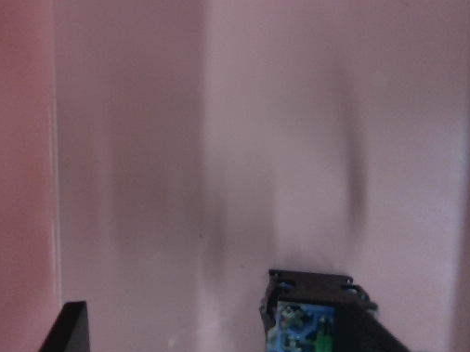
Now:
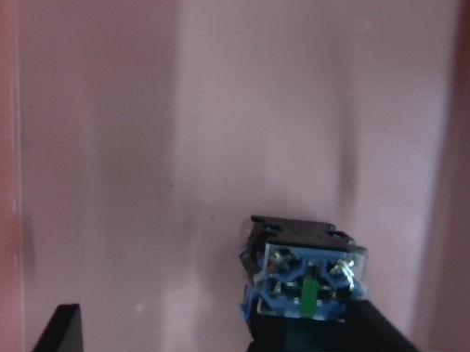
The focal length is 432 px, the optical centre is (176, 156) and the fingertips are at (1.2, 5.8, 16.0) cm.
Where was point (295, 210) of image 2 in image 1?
[313, 263]
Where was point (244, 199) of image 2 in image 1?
[265, 251]
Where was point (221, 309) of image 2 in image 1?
out of view
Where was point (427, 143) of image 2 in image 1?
[452, 189]
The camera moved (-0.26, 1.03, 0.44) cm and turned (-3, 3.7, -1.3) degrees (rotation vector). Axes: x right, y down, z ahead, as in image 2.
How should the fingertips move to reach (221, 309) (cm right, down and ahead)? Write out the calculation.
Match in image 1: out of view, so can't triangulate
Estimated depth ~ 17.1 cm
Right of the camera = (x - centre x) * depth / focal length = (221 - 176) * 17.1 / 432 = 1.8 cm
Down from the camera = (y - centre y) * depth / focal length = (309 - 156) * 17.1 / 432 = 6.1 cm
Offset = (right, down, depth) - fingertips = (1.8, 6.1, 17.1) - (1.2, 5.8, 16.0) = (0.6, 0.3, 1.1) cm
Between the fingers? maybe
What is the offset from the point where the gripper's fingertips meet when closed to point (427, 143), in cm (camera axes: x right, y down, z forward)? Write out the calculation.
Match in image 1: (452, 189)
Lens distortion: small
Corrected for the turn = (452, 189) rotated by (3, -3.7, 1.3) degrees = (413, 171)
Parallax in y = 171 - 143 = 28 px
Pixels from centre = 171 - 156 = 15 px
Depth = (focal length * move down - pixels from centre * move ahead) / parallax = (432 * 1.03 - 15 * 0.44) / 28 = (444.96 - 6.6) / 28 = 438.36 / 28 = 15.7 cm
Right of the camera = (x - centre x) * depth / focal length = (427 - 176) * 15.7 / 432 = 9.1 cm
Down from the camera = (y - centre y) * depth / focal length = (143 - 156) * 15.7 / 432 = -0.5 cm
Offset = (right, down, depth) - fingertips = (9.1, -0.5, 15.7) - (1.2, 5.8, 16.0) = (7.9, -6.3, -0.3) cm
Between the fingers? no
